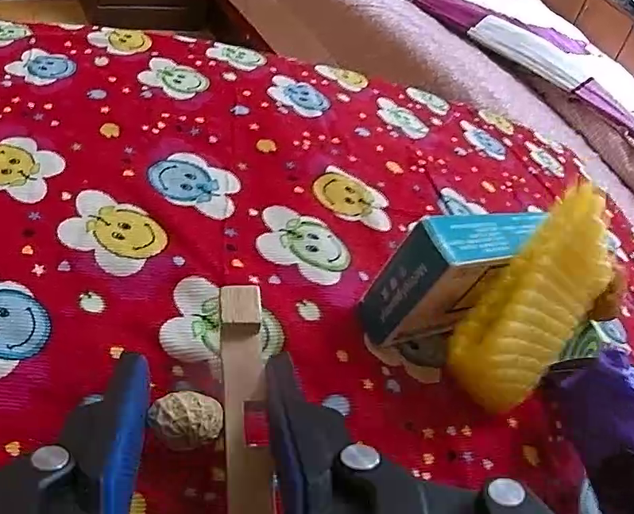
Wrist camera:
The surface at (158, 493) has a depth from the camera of 11 cm.
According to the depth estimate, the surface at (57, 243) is 15 cm from the camera.
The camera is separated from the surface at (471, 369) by 14 cm.
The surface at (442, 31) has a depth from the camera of 98 cm.
